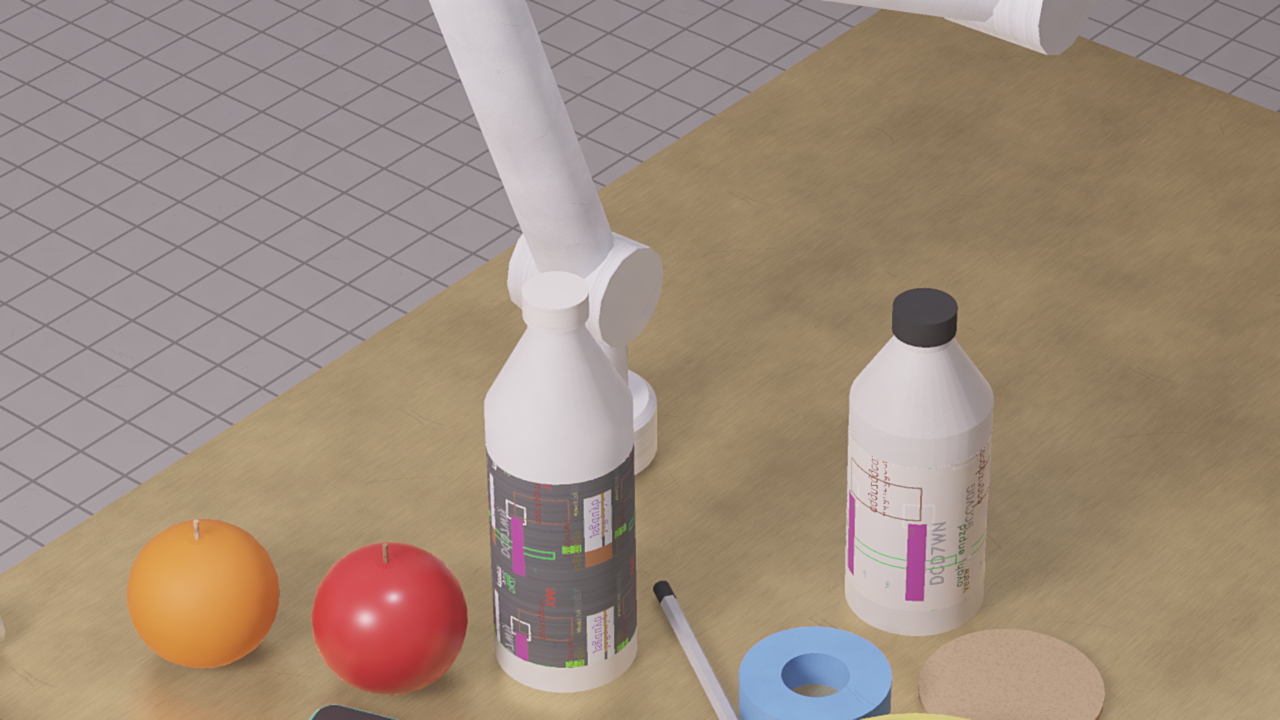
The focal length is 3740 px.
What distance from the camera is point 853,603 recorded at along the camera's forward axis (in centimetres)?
179.9

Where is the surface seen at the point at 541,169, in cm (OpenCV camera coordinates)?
(-4.6, -8.9, 175.4)

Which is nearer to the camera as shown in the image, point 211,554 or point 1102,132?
point 211,554

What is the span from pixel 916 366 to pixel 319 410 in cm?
37.1

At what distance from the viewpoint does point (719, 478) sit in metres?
1.890

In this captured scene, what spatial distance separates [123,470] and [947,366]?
138.4 centimetres

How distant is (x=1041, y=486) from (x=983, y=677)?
158 mm

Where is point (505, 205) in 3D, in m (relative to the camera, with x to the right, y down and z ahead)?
(-0.119, -0.136, 3.296)

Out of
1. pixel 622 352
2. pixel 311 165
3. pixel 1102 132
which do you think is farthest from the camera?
pixel 311 165

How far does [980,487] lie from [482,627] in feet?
0.816

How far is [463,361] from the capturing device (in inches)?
77.81

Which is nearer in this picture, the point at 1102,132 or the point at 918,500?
the point at 918,500

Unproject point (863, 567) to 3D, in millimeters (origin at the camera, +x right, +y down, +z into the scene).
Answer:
(106, 99, 1778)

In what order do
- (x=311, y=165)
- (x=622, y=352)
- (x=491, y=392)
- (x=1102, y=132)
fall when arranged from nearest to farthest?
(x=491, y=392) → (x=622, y=352) → (x=1102, y=132) → (x=311, y=165)

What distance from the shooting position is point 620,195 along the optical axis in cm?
210.7

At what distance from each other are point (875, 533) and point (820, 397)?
197mm

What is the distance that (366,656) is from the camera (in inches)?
67.59

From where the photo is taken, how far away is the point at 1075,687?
1747 mm

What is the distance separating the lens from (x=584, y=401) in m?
1.672

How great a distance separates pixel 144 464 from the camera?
2.990 meters

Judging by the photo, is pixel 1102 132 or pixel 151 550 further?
pixel 1102 132

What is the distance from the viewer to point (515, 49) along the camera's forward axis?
1.694 meters

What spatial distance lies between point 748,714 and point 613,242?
25.1 centimetres
